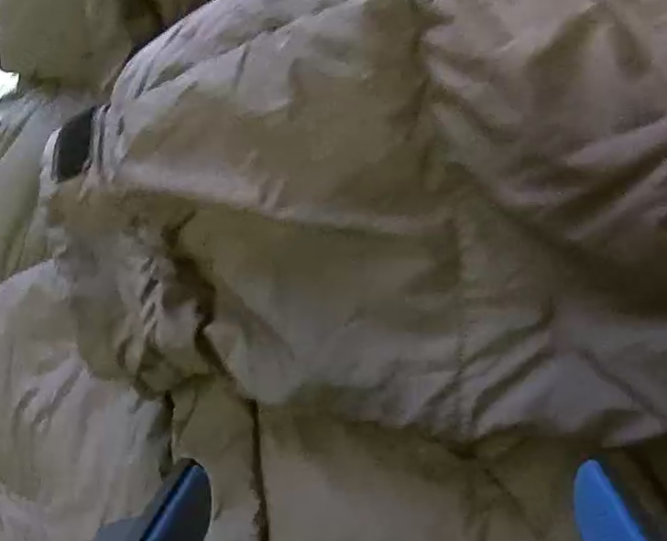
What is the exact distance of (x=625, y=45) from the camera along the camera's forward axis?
0.131 meters

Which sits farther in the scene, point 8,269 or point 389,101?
point 8,269

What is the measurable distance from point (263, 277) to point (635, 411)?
13.2 centimetres

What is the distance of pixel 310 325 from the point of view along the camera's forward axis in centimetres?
19.5

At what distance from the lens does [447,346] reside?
0.564ft

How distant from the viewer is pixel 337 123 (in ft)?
0.573

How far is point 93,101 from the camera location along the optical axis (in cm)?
31.6

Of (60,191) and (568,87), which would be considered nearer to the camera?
(568,87)

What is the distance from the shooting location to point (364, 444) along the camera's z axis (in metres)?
0.213

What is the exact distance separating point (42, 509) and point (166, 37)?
0.866 ft

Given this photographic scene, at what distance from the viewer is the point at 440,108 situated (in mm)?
162

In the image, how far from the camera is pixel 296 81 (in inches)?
7.06

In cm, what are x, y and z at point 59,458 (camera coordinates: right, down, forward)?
(-15.9, 10.2, 28.2)

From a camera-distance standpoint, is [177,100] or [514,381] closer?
[514,381]

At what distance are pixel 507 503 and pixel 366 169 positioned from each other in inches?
4.95

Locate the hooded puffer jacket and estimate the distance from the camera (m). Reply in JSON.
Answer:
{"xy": [497, 270], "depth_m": 0.161}

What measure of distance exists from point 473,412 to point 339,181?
85 mm

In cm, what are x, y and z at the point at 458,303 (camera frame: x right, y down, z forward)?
(3.8, 1.0, 16.8)
